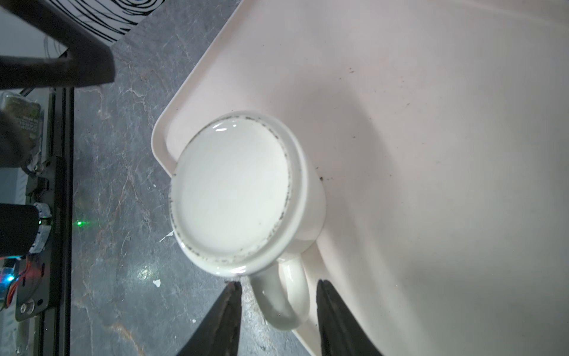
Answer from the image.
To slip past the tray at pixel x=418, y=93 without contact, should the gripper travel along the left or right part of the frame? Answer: left
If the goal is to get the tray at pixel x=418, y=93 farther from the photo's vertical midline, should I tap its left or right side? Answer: left
